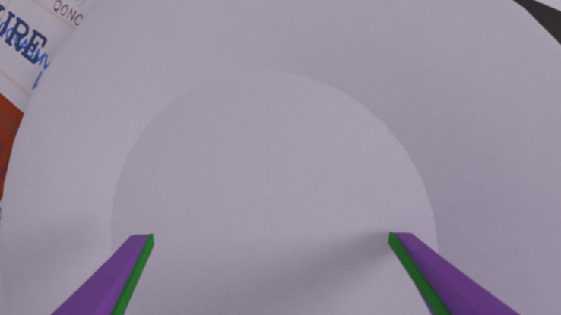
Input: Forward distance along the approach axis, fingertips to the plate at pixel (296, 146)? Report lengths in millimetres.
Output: 24 mm.
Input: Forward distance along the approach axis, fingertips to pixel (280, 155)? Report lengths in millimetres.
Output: 24 mm.
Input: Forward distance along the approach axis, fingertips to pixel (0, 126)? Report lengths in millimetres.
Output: 81 mm.
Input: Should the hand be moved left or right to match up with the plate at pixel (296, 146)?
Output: Right.
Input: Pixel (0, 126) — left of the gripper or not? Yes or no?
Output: Yes.
